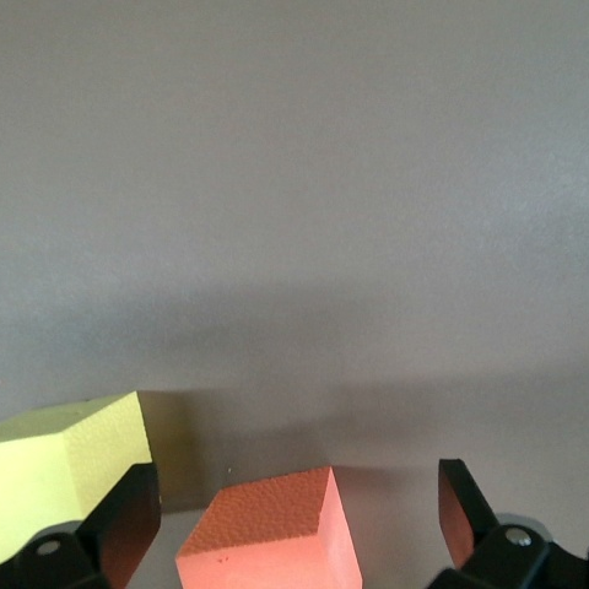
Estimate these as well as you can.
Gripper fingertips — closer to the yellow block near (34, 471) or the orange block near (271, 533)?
orange block

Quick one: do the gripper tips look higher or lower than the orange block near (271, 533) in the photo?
higher

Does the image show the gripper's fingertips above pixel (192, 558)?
yes

